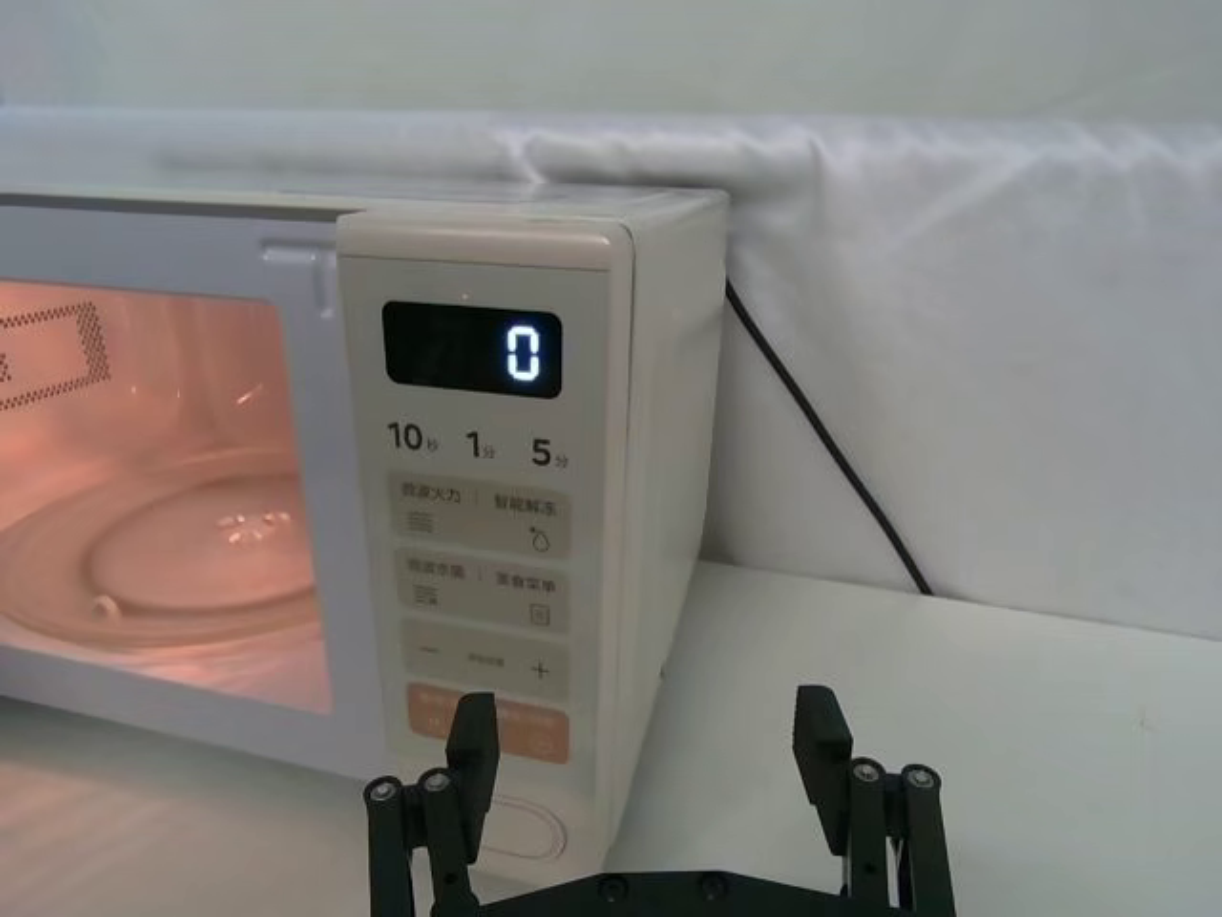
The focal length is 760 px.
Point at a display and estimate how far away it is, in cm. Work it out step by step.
Position in the image: (472, 350)
Opposite edges: (469, 390), (474, 306)
Size in the image = √((474 - 469)² + (390 - 306)²) = 84 px
Physical size ≈ 2.3 cm
Distance = focal length × physical size / size in the image = 760 × 2.3 / 84 = 20.8 cm
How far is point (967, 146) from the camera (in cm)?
40.8
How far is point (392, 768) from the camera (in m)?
0.275
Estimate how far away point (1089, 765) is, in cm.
37.3
